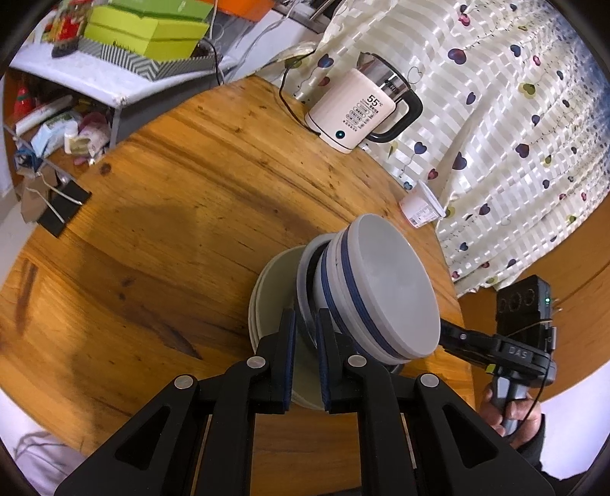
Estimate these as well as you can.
Who's farther from the camera here, the surface at column 447, row 235 or the kettle seen at column 358, row 110?
(a) the surface at column 447, row 235
(b) the kettle seen at column 358, row 110
(a)
What depth would a depth sensor at the camera report for the small white cup seen at column 421, row 210?
(a) 28.6 centimeters
(b) 53.2 centimeters
(b)
I need to know which of the round wooden table seen at column 159, row 228 and the surface at column 459, row 253 is farther from the camera.
(a) the round wooden table seen at column 159, row 228
(b) the surface at column 459, row 253
(b)
When you look at this picture and think about how far things are from the camera, which would you say is nearer, the surface at column 283, row 162 or the surface at column 354, row 174?
(a) the surface at column 283, row 162
(b) the surface at column 354, row 174
(a)
